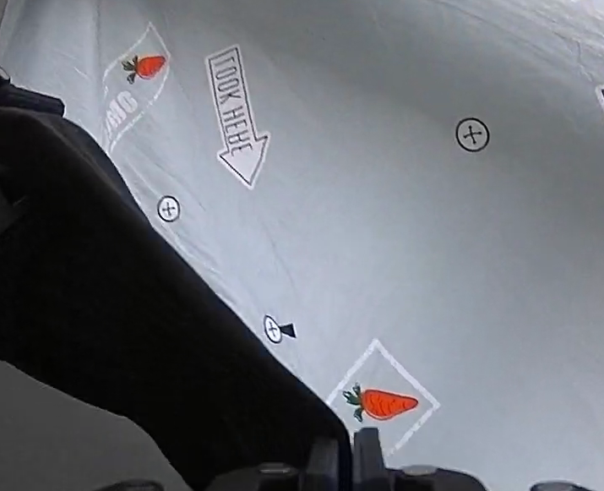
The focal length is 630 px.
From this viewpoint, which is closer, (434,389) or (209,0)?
(434,389)

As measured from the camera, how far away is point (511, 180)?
50.2cm

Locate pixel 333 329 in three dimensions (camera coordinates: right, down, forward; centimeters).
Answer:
(2.9, 7.8, 58.9)

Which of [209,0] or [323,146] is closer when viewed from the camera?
[323,146]

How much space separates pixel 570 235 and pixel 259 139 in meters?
0.32

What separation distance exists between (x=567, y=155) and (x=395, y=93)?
6.45 inches

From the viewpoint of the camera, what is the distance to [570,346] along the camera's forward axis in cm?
46.6

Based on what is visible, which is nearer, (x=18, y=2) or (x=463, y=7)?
(x=463, y=7)

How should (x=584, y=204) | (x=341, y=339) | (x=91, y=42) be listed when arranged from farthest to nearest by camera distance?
(x=91, y=42) → (x=341, y=339) → (x=584, y=204)

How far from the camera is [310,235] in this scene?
59.9 centimetres

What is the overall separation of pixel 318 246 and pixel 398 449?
203mm

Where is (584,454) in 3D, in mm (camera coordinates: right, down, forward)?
(227, 168, 456)

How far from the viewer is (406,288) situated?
54.5 centimetres

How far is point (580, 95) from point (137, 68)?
0.52 metres

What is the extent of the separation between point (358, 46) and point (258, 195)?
17.8cm

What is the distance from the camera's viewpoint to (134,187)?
74.7 cm

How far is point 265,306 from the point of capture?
638 millimetres

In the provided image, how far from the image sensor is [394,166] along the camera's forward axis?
1.818ft

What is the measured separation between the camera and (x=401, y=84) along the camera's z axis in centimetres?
55.4

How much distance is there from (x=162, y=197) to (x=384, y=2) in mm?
332

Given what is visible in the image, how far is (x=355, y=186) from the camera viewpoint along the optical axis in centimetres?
57.4

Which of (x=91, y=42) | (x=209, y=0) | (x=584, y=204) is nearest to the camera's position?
(x=584, y=204)

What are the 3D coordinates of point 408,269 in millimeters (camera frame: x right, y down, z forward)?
(92, 20, 544)
